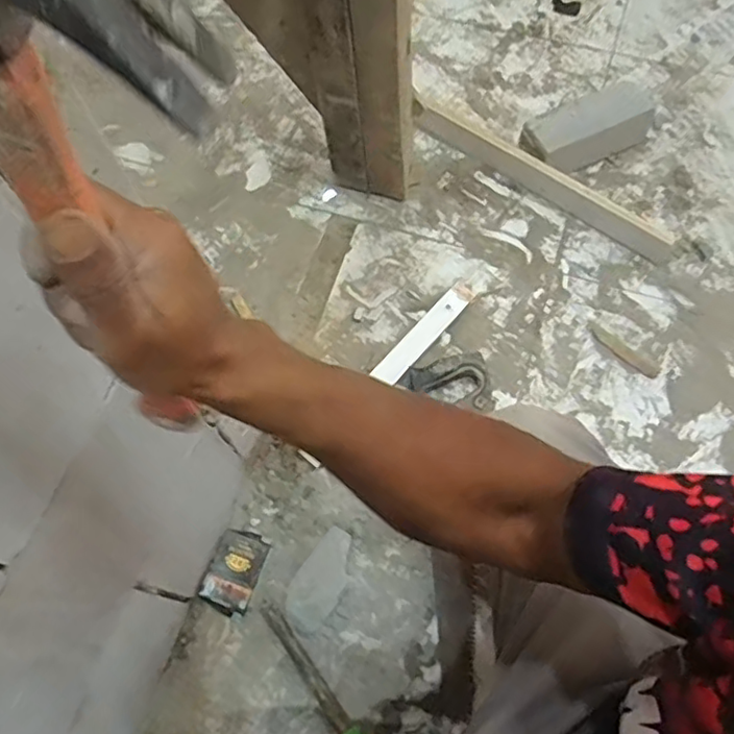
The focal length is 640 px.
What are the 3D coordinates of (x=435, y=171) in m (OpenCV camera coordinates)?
(0.113, -0.324, 1.065)

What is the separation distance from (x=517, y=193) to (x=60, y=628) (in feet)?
2.876

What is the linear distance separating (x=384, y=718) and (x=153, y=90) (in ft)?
2.534

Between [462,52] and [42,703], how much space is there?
115.3 centimetres

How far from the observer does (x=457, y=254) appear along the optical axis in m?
1.016

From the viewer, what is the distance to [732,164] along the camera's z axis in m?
1.063

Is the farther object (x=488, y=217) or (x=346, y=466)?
(x=488, y=217)

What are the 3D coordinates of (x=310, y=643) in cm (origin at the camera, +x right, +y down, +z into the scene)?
(-7.0, 34.2, 79.5)

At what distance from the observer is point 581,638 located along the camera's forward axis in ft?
1.689

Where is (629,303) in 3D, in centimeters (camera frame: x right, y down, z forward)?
(39.4, -9.5, 96.6)

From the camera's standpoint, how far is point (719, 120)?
1090 millimetres

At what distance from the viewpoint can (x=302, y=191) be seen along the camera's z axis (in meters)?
1.075

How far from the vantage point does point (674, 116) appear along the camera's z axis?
3.614 feet

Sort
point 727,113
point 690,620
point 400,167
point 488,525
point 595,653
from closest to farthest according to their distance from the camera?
point 690,620 < point 488,525 < point 595,653 < point 400,167 < point 727,113

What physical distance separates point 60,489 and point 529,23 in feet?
3.809

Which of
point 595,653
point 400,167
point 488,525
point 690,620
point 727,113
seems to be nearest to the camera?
point 690,620

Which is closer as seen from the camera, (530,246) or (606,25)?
(530,246)

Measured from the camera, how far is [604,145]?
105.8 centimetres

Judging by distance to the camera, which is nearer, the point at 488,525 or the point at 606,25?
the point at 488,525

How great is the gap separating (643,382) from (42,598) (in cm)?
78.3

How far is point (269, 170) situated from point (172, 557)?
0.664m

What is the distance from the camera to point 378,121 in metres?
0.913

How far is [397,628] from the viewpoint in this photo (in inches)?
31.65
